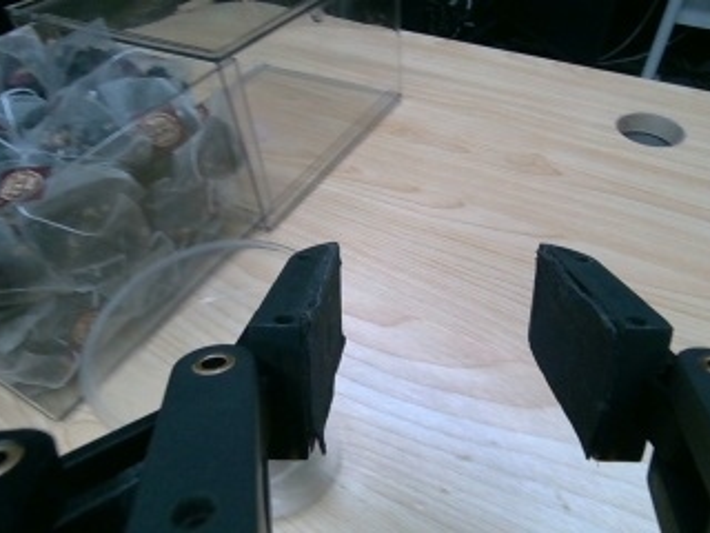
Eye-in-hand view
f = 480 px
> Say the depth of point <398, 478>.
approx. 19.6 cm
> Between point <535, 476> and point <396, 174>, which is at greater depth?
point <396, 174>
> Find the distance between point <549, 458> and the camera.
approx. 19.4 cm
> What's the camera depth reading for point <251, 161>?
approx. 27.1 cm
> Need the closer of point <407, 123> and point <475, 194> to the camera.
point <475, 194>
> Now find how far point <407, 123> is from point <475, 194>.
approx. 10.1 cm
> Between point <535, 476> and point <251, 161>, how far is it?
approx. 20.9 cm
